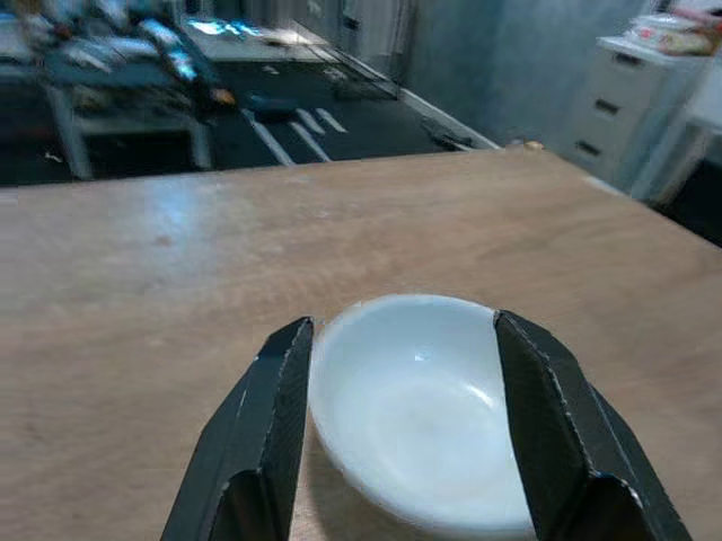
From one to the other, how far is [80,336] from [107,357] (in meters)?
0.028

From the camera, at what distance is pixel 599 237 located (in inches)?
18.32

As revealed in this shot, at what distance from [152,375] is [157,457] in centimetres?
5.4

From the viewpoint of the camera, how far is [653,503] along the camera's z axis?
2.42 inches

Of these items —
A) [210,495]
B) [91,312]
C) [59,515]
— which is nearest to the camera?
[210,495]

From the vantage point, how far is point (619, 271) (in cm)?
41.7

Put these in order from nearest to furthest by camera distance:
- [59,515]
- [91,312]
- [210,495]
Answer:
[210,495] → [59,515] → [91,312]

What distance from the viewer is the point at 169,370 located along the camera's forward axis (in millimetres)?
268

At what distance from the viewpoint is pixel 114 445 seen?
0.734 feet

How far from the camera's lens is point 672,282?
41.3 cm

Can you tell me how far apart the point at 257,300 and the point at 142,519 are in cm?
15.6

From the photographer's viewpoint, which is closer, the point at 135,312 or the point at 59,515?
the point at 59,515

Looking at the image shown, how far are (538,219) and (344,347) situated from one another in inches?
12.45

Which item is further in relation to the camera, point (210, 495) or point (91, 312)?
point (91, 312)

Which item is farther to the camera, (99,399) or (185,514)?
(99,399)

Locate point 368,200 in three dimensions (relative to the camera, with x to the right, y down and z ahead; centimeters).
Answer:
(0.4, -6.9, 47.0)

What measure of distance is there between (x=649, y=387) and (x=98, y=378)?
339mm

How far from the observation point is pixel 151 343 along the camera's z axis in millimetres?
283

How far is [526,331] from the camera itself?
9.2 centimetres

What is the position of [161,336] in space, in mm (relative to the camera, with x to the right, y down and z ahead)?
(-127, 43, 289)

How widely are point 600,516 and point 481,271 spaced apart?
33.1 centimetres

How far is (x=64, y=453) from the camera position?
21.6 cm

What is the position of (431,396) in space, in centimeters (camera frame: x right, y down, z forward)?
(3.9, 7.4, 26.6)
